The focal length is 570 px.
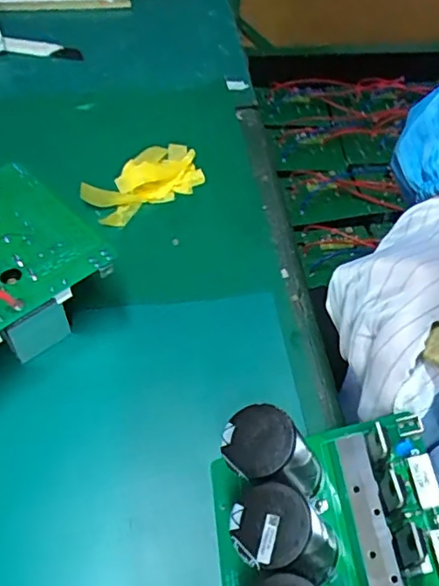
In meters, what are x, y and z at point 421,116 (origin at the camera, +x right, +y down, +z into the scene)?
(0.132, -0.115, 0.376)

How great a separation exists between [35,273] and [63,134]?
242mm

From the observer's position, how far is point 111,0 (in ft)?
2.028

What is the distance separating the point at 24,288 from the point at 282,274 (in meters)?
0.172

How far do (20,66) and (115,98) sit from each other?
0.111 meters

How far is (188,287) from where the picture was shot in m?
0.384

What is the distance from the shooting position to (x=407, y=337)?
27.8 centimetres

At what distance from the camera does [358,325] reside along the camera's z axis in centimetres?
30.3

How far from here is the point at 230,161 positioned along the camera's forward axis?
1.541 ft

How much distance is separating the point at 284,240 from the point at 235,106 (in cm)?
16.5

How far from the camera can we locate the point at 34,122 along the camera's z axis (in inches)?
19.99

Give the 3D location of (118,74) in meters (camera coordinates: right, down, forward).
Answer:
(-0.092, -0.199, 0.528)

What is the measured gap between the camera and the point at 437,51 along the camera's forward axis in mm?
1082

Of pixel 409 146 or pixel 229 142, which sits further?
pixel 229 142

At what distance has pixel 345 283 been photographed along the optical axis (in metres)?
0.323

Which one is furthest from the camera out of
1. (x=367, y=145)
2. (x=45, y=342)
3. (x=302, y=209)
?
(x=367, y=145)

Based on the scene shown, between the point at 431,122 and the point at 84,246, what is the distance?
23.5 cm

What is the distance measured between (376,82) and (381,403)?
0.917 metres

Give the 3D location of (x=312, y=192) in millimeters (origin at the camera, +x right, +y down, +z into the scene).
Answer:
(147, -157, 899)

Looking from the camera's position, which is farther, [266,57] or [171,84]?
[266,57]

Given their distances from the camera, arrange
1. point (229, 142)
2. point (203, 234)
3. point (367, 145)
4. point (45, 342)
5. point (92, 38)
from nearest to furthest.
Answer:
1. point (45, 342)
2. point (203, 234)
3. point (229, 142)
4. point (92, 38)
5. point (367, 145)

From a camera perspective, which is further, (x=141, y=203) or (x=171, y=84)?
(x=171, y=84)

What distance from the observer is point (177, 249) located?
405 millimetres
